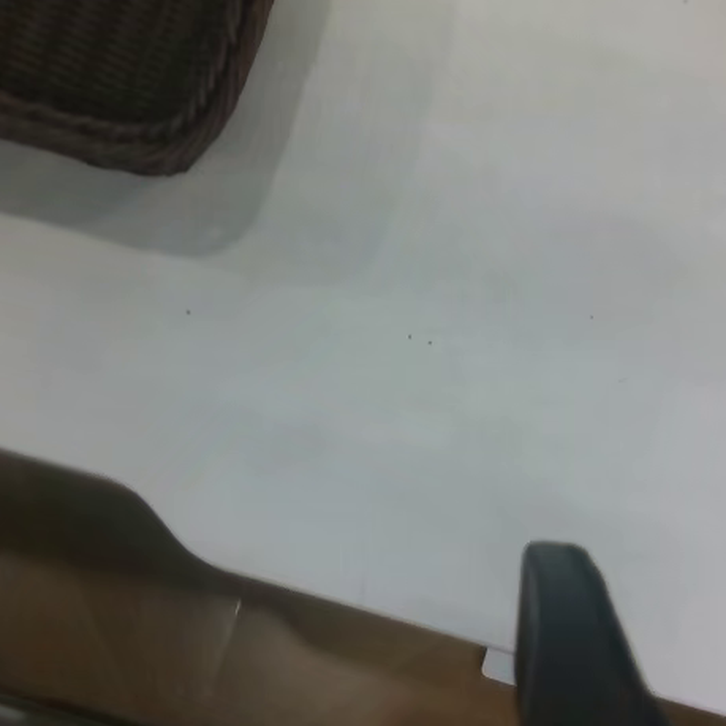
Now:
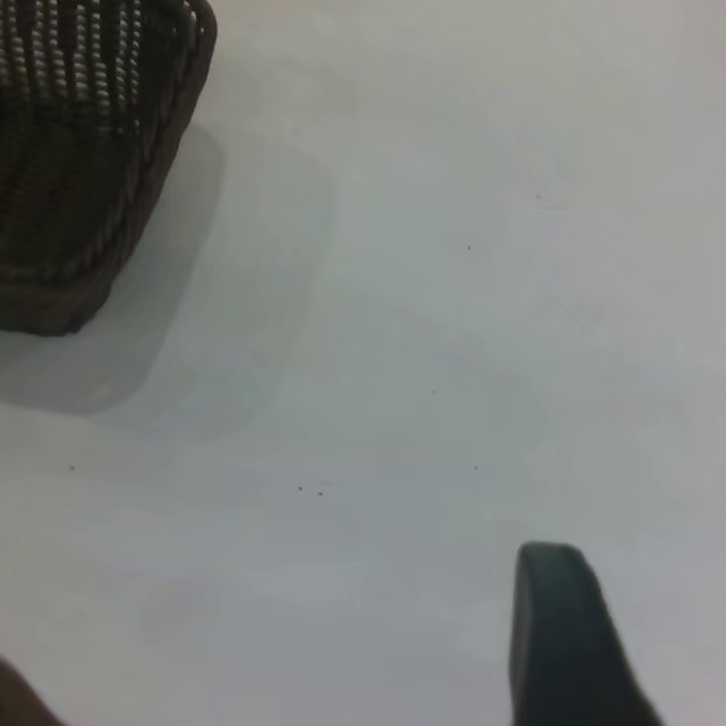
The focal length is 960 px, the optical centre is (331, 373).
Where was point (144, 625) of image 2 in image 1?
[261, 467]
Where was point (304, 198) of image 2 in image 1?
[421, 10]
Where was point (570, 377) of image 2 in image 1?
[705, 215]
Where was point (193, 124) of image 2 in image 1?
out of view
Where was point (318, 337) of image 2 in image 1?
[433, 174]
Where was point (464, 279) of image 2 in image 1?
[595, 102]
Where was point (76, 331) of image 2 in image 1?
[186, 170]
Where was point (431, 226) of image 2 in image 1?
[561, 40]
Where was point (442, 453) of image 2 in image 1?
[558, 300]
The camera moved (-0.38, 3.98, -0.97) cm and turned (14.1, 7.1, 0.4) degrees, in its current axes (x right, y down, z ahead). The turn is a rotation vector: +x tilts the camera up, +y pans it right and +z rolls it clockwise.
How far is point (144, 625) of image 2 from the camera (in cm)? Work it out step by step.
Match in image 1: (261, 467)
Lens distortion: small
Corrected for the turn = (261, 467) rotated by (-14.1, -7.1, -0.4) degrees = (133, 722)
Parallax in y = 722 - 625 = 97 px
Pixels from centre = 722 - 373 = 349 px
Depth = (focal length × move down - pixels from centre × move ahead) / parallax = (960 × 3.98 - 349 × (-0.97)) / 97 = (3820.8 - (-338.53)) / 97 = 4159.33 / 97 = 42.9 cm
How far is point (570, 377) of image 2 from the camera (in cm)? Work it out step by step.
Match in image 1: (705, 215)
Lens distortion: small
Corrected for the turn = (705, 215) rotated by (-14.1, -7.1, -0.4) degrees = (570, 453)
Parallax in y = 453 - 377 = 76 px
Pixels from centre = 453 - 373 = 80 px
Depth = (focal length × move down - pixels from centre × move ahead) / parallax = (960 × 3.98 - 80 × (-0.97)) / 76 = (3820.8 - (-77.6)) / 76 = 3898.4 / 76 = 51.3 cm
